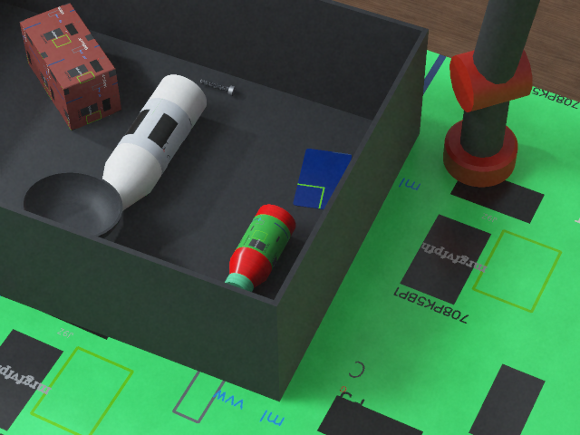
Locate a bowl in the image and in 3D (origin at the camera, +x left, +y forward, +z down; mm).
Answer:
[75,201], at (233, 1612, -17)

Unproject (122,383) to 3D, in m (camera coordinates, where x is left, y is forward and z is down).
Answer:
(0.173, 1.530, 0.172)

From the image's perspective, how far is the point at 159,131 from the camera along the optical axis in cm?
166.6

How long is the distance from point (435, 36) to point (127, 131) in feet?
5.00

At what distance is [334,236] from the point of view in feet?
4.95

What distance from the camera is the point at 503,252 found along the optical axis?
1631 mm

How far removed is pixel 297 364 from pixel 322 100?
0.37 metres

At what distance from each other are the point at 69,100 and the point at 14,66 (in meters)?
0.14

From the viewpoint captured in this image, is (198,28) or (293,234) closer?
(293,234)

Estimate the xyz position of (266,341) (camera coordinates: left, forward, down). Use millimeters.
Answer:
(22, 1436, 120)

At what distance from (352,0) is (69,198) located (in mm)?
1655

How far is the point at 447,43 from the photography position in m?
3.08

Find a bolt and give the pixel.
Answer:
[224,88]

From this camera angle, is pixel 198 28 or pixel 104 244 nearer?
pixel 104 244

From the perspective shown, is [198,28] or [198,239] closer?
[198,239]

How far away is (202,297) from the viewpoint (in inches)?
56.14

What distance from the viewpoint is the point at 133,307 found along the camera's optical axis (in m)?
1.50

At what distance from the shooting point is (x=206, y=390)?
5.002 feet

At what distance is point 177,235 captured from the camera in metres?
1.65
